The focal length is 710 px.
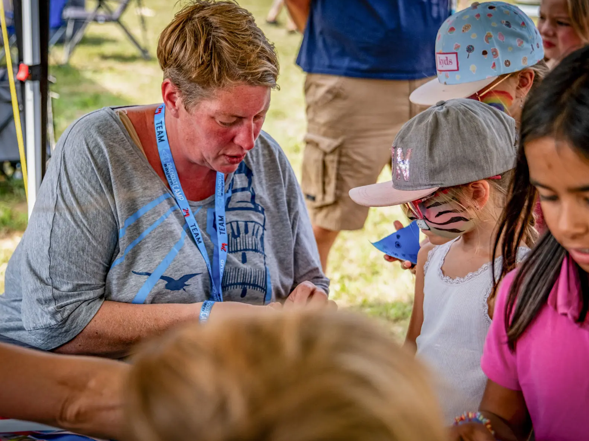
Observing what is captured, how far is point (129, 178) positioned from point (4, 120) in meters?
3.63

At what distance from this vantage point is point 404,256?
2.17m

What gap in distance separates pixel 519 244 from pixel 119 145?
42.3 inches

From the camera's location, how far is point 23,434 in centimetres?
135

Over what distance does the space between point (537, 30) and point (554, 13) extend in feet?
2.93

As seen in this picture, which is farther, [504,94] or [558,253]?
[504,94]

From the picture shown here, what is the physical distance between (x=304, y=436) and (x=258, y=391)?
5cm

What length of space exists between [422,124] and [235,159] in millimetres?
535

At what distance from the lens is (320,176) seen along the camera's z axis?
132 inches

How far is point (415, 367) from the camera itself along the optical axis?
0.64 m

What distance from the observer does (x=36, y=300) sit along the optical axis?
72.5 inches

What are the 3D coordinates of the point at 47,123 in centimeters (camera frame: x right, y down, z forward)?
(-98, -39, 282)

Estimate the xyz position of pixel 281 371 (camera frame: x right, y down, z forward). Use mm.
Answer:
(-11, 126, 591)

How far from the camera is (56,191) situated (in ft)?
6.13

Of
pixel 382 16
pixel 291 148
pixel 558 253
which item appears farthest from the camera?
pixel 291 148

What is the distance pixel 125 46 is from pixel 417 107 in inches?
310

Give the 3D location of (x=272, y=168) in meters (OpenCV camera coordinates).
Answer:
(-0.07, -0.16, 2.19)

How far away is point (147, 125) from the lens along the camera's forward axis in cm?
205

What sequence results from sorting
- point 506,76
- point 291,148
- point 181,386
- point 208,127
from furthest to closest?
point 291,148 → point 506,76 → point 208,127 → point 181,386

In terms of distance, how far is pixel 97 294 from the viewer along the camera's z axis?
6.20ft

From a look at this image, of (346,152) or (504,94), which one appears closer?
(504,94)

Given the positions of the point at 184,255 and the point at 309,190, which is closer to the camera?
the point at 184,255

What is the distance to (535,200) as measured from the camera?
1.47 metres
